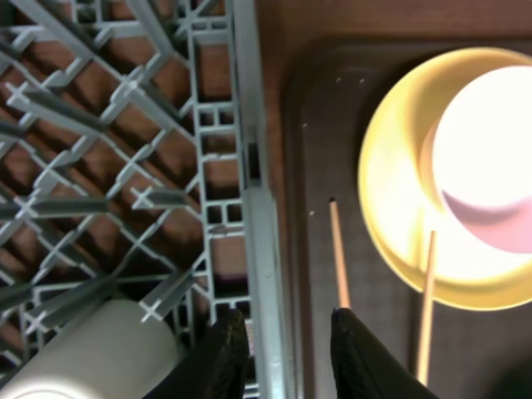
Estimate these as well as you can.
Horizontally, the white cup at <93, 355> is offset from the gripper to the left.
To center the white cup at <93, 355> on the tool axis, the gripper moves 9 centimeters to the left and 7 centimeters down.
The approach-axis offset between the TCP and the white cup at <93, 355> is 5 centimeters.
